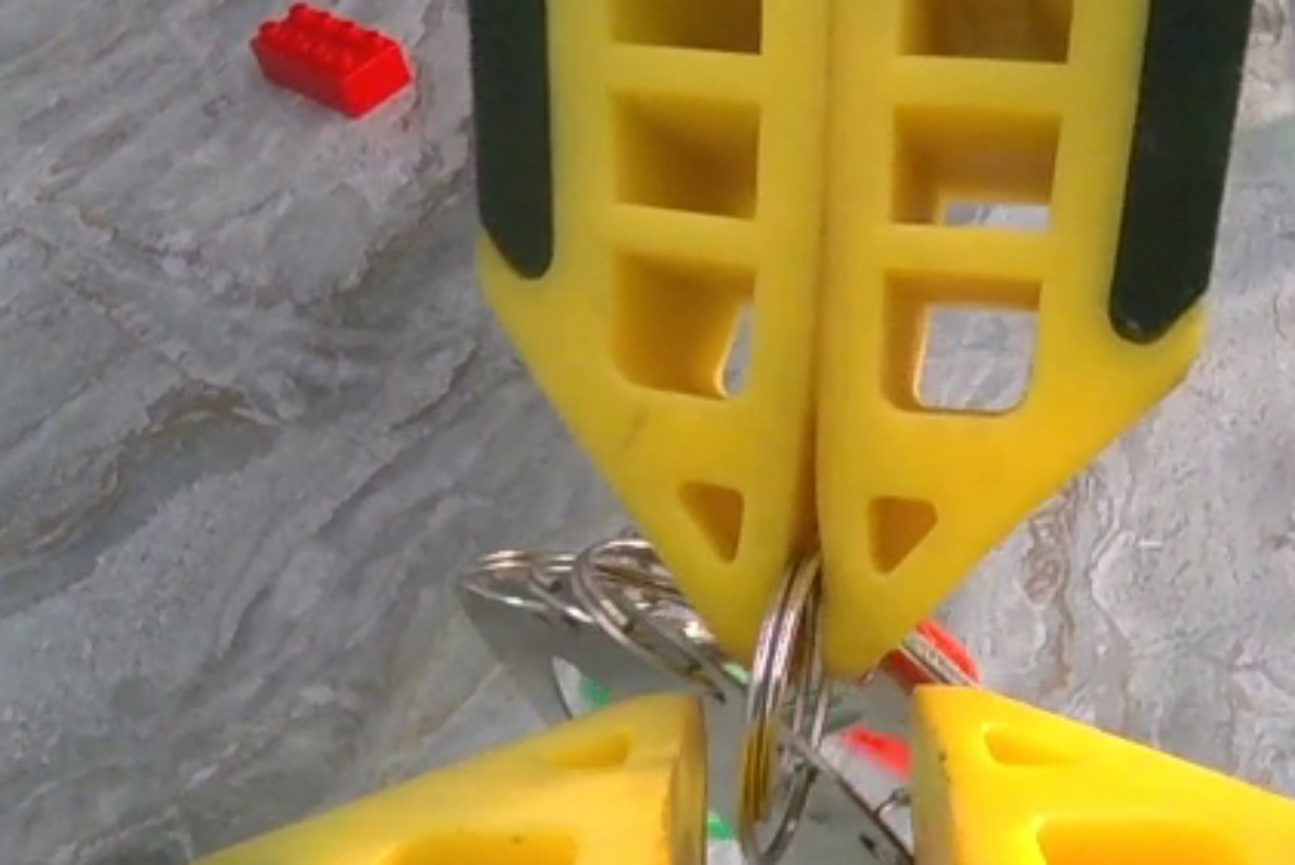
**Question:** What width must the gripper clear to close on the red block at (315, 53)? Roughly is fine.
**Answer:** 3 cm

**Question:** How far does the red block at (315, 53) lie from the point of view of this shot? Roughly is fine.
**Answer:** 49 cm

